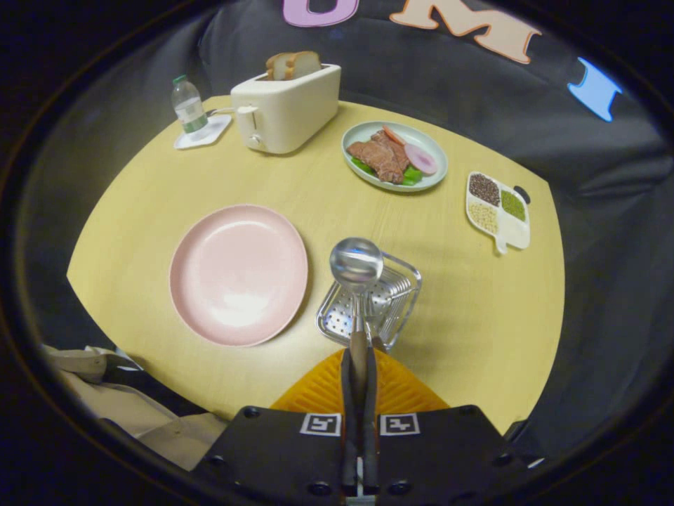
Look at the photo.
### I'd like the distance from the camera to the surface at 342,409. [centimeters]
Estimated at 7cm.

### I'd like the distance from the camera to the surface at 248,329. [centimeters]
Estimated at 27cm.

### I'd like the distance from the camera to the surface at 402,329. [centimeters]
Estimated at 29cm.

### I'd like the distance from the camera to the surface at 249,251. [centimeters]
Estimated at 31cm.

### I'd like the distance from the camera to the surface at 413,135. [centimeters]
Estimated at 42cm.

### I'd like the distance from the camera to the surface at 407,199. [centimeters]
Estimated at 37cm.

